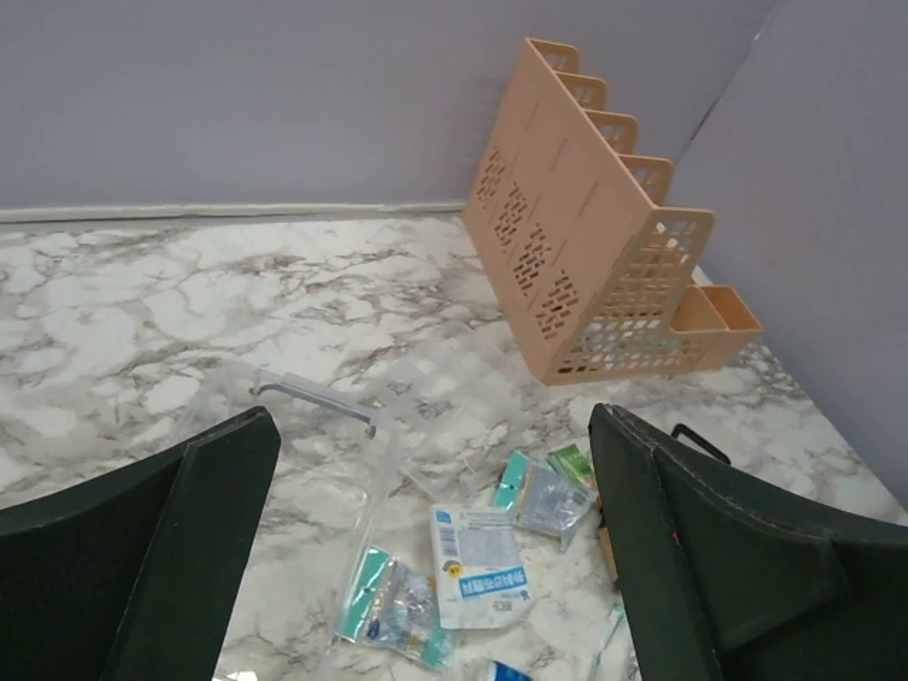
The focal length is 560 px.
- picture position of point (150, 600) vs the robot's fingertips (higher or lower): lower
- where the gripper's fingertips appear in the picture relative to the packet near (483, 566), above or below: above
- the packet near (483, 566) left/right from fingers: 3 centimetres to the right
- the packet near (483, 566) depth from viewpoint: 50 centimetres
